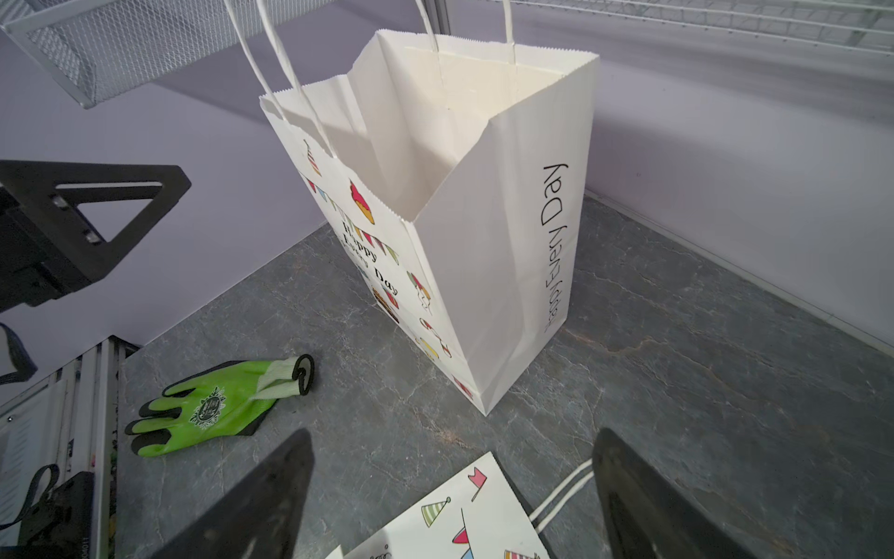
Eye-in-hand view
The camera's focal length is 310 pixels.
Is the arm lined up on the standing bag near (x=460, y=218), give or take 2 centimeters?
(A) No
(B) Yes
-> (A)
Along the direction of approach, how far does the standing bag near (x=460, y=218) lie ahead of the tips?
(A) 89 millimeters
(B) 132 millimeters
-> (A)
